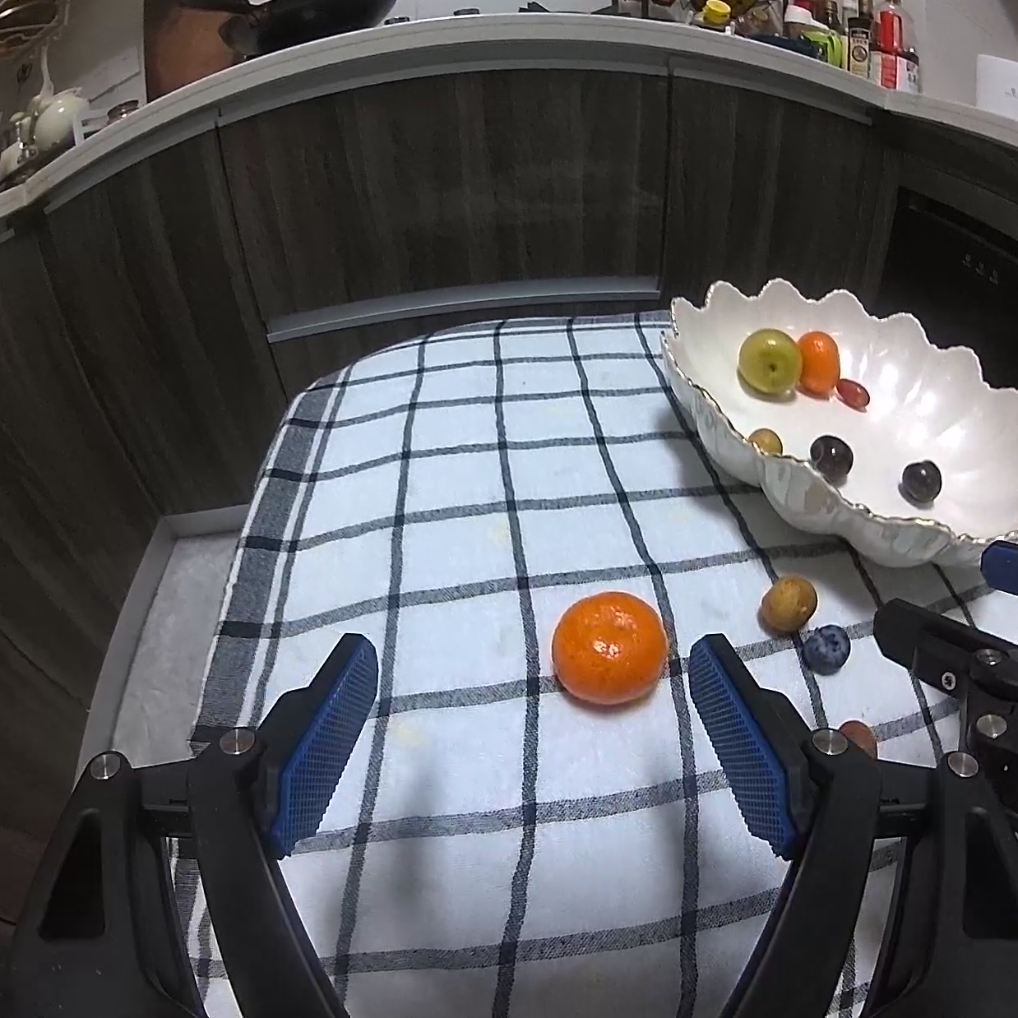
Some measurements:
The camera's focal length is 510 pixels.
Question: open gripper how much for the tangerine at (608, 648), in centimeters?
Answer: About 4.4 cm across.

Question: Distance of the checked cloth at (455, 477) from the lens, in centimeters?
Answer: The checked cloth at (455, 477) sits about 28.5 cm away.

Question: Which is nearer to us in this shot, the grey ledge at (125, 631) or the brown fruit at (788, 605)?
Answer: I'd say the brown fruit.

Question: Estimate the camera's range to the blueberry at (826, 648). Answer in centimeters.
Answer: I'd estimate 18.5 cm.

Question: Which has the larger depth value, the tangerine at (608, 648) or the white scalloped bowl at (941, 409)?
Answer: The white scalloped bowl lies farther out.

